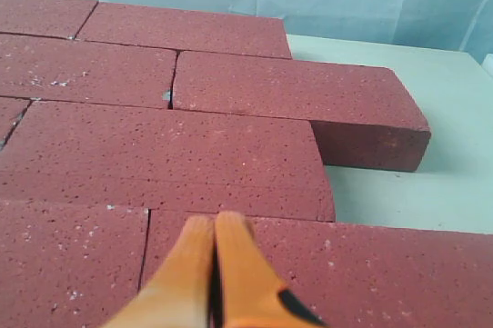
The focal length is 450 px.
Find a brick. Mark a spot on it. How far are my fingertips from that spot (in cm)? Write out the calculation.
Where the fingertips would meet: at (216, 247), depth ≈ 12.0 cm
Brick: at (368, 123), depth ≈ 40.3 cm
Forward = object depth - fingertip depth = 40.3 - 12.0 = 28.3 cm
Right of the fingertips ≈ 13.5 cm
Down from the fingertips ≈ -3.7 cm
Straight-line distance = √(forward² + right² + down²) = √(28.3² + 13.5² + (-3.7)²) = 31.6 cm
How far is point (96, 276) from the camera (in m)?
0.244
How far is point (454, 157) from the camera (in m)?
0.457
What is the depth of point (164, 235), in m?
0.271
